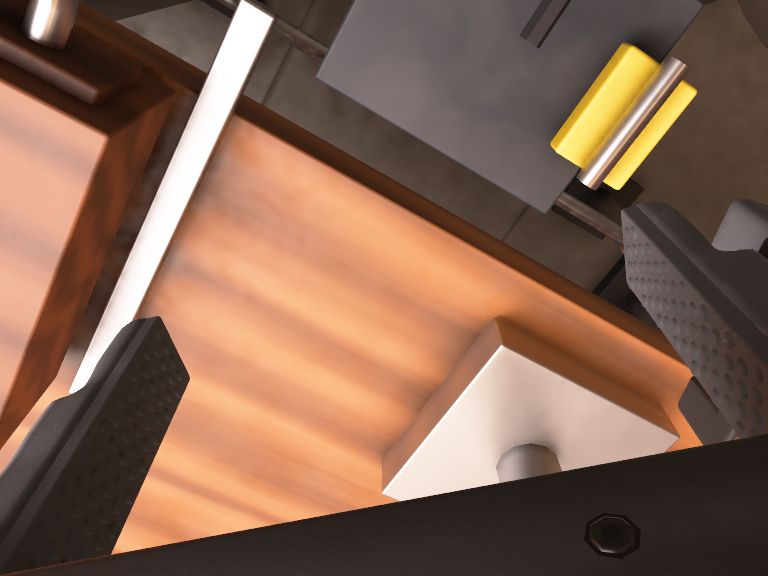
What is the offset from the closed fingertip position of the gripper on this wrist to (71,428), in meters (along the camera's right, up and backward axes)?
(-0.060, -0.024, 0.035)

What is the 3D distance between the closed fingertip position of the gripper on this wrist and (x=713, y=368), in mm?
72

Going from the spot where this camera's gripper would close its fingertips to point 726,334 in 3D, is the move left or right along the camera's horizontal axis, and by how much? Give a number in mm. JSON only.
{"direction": "right", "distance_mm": 51}

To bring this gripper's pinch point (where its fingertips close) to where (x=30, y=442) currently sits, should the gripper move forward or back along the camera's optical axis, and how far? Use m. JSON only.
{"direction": "back", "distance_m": 0.035}

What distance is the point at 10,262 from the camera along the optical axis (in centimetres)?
28.2

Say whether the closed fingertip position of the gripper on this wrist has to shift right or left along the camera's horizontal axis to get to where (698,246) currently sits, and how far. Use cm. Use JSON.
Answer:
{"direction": "right", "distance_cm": 5.8}

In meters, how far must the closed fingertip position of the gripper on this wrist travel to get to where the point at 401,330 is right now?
0.278

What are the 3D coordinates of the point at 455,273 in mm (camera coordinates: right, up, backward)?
(46, 9, -408)

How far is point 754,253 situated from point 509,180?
0.221m

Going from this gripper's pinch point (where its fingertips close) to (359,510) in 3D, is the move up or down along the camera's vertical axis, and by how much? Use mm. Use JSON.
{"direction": "down", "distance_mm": 21}

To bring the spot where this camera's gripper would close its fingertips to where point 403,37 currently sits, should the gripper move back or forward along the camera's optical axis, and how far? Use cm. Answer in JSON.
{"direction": "forward", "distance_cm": 14.1}

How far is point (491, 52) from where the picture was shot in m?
0.297

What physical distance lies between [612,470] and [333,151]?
1.180ft

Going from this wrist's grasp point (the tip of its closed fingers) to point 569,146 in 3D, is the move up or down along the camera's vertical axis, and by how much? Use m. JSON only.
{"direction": "up", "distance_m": 0.070}

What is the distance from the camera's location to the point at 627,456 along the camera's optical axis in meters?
0.436

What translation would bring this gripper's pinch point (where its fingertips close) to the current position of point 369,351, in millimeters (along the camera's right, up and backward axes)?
(-12, -41, -284)

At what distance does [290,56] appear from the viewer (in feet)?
4.087

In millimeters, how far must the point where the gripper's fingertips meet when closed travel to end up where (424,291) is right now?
263

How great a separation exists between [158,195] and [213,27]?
985 mm

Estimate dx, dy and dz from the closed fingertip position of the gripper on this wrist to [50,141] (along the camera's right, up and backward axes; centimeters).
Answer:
(-13.7, 6.2, -10.4)
